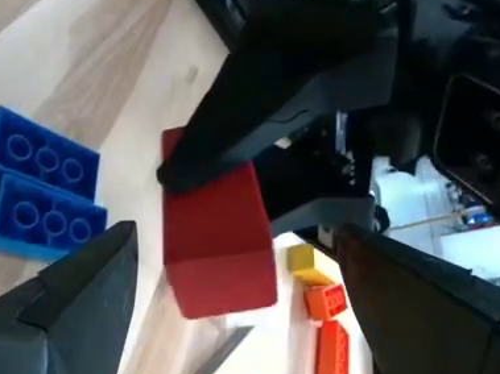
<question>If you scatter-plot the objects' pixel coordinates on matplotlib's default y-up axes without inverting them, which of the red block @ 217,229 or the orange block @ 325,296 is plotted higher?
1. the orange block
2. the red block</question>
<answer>1</answer>
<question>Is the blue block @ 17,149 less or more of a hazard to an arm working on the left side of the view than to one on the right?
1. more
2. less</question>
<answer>1</answer>
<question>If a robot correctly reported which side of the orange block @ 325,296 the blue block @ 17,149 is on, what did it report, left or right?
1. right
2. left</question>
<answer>2</answer>
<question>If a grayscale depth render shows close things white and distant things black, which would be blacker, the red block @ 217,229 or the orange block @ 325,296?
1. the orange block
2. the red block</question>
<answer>1</answer>
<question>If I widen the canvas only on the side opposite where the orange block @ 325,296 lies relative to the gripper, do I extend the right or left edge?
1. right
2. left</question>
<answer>2</answer>
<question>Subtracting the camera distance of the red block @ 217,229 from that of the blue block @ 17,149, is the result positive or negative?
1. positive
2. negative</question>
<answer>1</answer>
